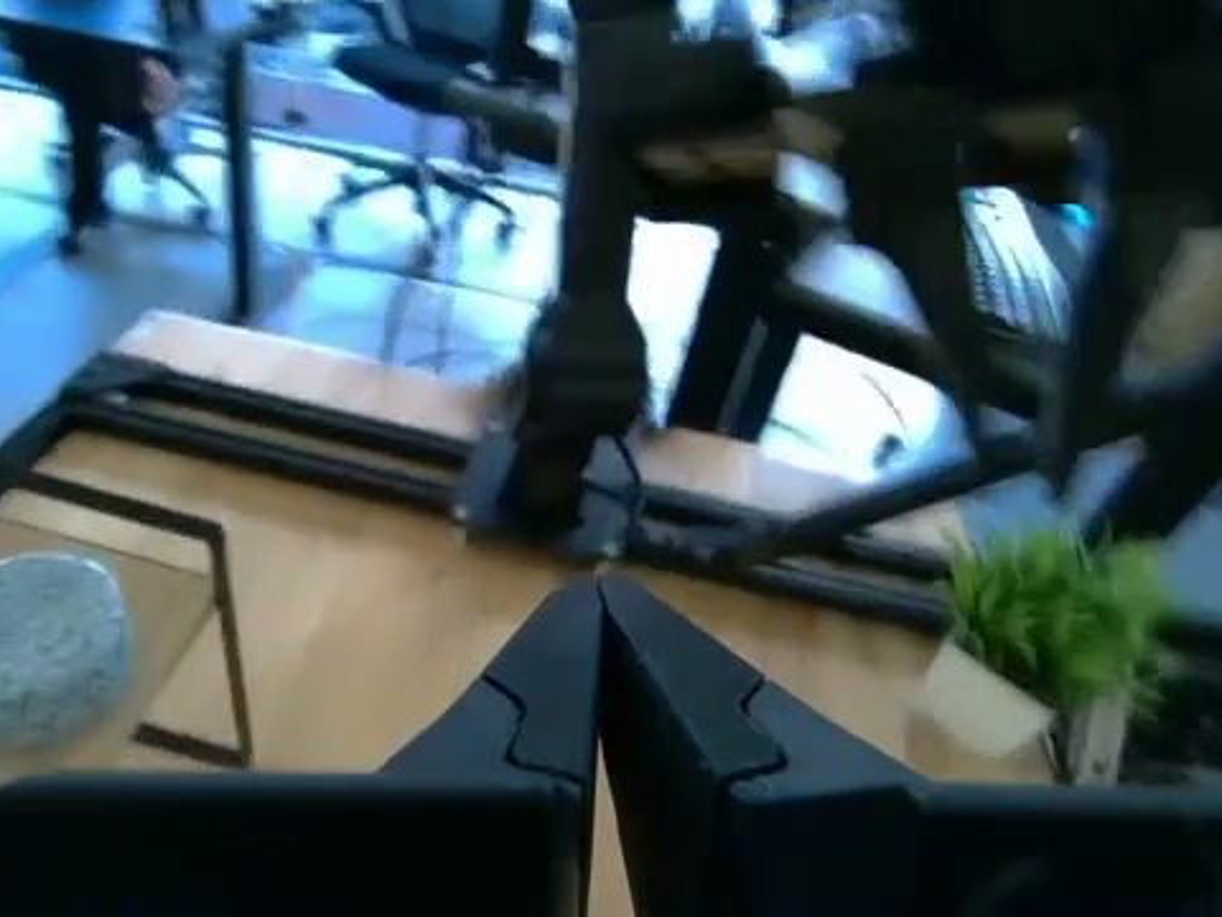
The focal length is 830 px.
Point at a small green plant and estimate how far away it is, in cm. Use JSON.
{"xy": [1062, 602], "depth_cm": 44.1}
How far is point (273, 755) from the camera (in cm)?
45.4
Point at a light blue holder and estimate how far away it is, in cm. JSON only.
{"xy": [29, 632], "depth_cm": 27.3}
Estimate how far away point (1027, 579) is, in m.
0.455
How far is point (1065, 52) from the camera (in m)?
0.166
